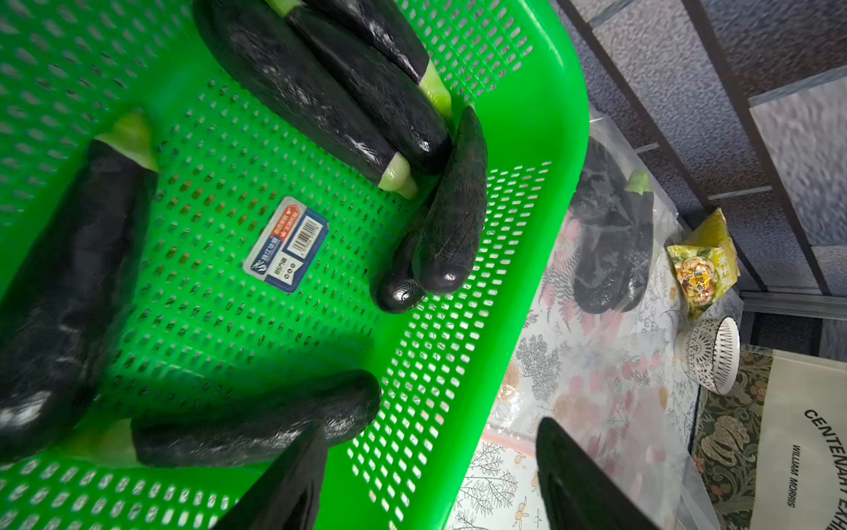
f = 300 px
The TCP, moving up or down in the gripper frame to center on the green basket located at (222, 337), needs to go 3.5 cm down.
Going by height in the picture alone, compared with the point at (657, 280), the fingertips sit lower.
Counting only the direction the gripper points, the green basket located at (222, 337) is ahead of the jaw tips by 8.4 cm.
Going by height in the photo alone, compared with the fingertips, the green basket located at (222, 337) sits higher.
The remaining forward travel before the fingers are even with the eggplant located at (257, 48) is 12.4 cm.
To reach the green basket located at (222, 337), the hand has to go left.
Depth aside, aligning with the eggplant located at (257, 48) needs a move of 8.9 cm to the left and 11.1 cm up.
